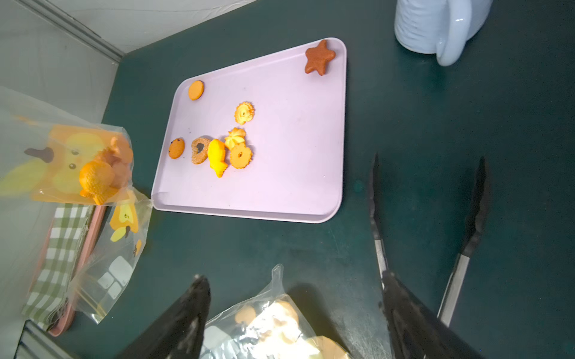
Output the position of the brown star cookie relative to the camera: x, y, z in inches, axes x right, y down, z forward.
(1.5, -6.8, 12.6)
